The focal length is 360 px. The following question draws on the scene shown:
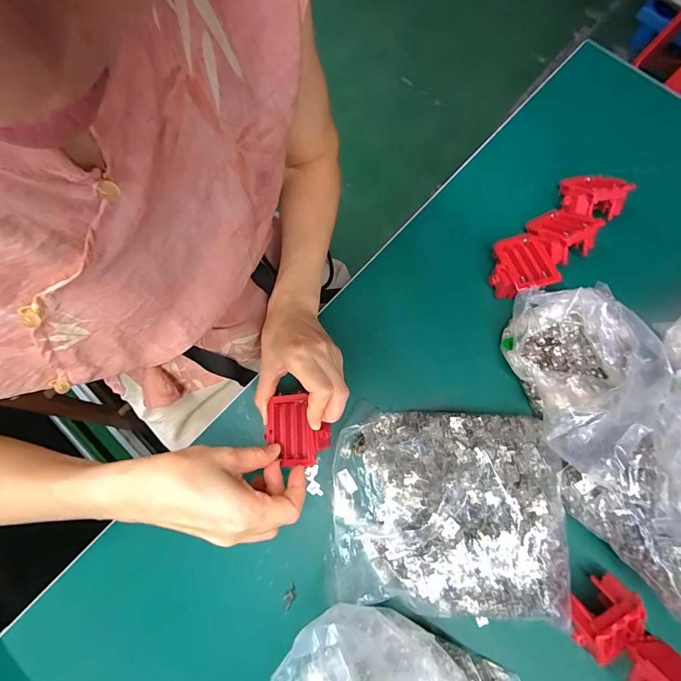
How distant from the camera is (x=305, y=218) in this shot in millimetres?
406

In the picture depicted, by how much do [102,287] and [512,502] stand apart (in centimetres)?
37.2

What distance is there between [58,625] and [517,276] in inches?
22.57

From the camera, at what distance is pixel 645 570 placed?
0.299 metres

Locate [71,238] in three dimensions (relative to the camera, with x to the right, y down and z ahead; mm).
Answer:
(-161, -61, 214)

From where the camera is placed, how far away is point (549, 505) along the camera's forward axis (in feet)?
1.024

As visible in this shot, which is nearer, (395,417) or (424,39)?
(395,417)

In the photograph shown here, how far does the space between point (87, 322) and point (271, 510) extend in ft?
0.652

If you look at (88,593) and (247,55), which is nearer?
(247,55)

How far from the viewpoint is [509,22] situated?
1.563 meters

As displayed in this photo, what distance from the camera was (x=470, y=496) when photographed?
330 mm

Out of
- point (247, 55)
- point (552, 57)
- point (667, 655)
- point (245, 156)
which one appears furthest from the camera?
point (552, 57)

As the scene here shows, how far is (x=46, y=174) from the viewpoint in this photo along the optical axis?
0.176 metres

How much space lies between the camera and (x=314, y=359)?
317 millimetres

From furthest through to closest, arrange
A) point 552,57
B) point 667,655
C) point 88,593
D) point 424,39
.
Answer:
point 424,39 > point 552,57 > point 88,593 > point 667,655

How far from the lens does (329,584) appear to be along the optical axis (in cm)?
33.6

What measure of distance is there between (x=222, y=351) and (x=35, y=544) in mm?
352

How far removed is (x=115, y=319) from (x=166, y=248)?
0.072 meters

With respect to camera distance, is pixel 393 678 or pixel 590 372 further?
pixel 590 372

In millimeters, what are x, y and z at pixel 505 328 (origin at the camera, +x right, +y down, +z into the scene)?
(181, -14, 394)

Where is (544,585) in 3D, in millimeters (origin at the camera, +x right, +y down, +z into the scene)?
(175, 210, 306)

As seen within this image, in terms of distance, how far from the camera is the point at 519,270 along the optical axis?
0.384m

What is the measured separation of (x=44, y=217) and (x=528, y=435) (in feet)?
1.328
